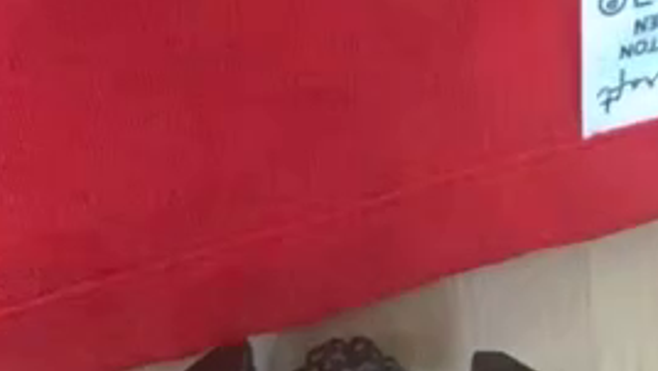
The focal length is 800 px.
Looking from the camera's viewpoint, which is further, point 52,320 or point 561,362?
point 561,362

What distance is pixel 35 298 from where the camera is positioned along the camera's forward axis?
0.092 meters

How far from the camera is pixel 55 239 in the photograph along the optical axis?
0.090 meters

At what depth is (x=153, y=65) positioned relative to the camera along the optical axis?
8.8 cm

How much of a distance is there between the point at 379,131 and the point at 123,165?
0.100ft

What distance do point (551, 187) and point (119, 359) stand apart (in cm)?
6.0

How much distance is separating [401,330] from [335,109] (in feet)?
0.105

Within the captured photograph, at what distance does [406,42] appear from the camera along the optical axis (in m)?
0.095

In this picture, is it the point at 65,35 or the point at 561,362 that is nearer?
the point at 65,35

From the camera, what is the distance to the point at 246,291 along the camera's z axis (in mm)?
99

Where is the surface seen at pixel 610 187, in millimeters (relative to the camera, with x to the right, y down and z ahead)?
(37, 1, 108)

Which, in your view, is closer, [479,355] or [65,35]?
[65,35]

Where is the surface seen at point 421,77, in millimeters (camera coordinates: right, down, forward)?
(11, -12, 97)

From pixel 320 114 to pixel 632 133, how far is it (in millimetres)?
41

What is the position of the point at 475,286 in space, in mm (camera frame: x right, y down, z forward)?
(20, 14, 108)

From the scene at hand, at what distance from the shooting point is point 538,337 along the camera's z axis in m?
0.114

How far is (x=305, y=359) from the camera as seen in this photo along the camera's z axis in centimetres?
10.4

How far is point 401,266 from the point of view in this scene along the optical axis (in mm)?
104

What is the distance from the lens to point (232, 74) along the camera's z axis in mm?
91

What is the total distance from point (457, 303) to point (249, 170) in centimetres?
3.5
